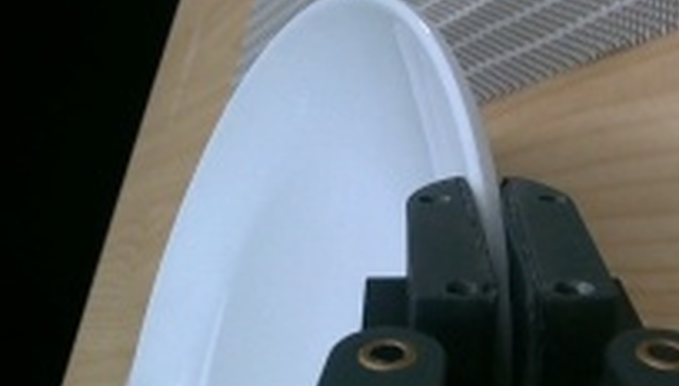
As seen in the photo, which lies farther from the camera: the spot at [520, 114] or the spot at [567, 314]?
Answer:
spot at [520, 114]
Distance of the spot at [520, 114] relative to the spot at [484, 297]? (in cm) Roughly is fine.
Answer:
13
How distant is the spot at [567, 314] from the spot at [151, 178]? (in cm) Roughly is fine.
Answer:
45
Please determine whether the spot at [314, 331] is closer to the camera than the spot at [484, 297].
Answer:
no
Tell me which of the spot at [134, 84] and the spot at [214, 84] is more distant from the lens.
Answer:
spot at [134, 84]
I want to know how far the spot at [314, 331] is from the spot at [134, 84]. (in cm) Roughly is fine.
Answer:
113
